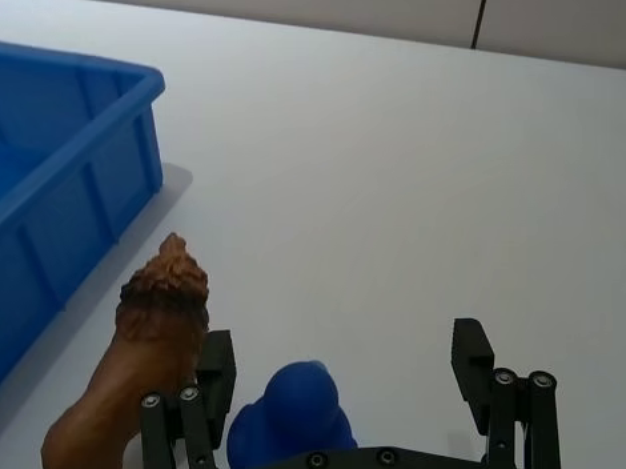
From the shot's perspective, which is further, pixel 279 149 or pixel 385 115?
pixel 385 115

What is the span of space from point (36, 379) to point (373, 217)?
193 mm

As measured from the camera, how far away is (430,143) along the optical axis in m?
0.380

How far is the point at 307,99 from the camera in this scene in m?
0.419

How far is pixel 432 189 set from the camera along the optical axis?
0.341 m

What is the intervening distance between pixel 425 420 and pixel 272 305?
91 mm

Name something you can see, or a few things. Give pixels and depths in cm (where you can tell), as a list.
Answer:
- shaggy brown doll [151, 364]: 18.1 cm
- ribbed blue box [64, 199]: 23.8 cm
- rounded blue doll [291, 415]

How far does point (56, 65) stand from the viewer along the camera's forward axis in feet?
0.970

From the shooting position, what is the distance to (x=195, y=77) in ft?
1.440

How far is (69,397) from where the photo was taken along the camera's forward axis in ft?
0.744

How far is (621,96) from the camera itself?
1.449 feet

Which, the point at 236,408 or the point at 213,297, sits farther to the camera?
the point at 213,297

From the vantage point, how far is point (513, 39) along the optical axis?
1.618ft

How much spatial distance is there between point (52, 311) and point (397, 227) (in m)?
0.189

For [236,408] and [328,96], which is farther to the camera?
[328,96]

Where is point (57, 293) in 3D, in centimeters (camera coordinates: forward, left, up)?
(24.7, 11.8, -2.7)

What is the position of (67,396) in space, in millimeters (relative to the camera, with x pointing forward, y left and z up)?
(227, 104, -68)

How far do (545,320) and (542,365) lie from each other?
0.094 ft
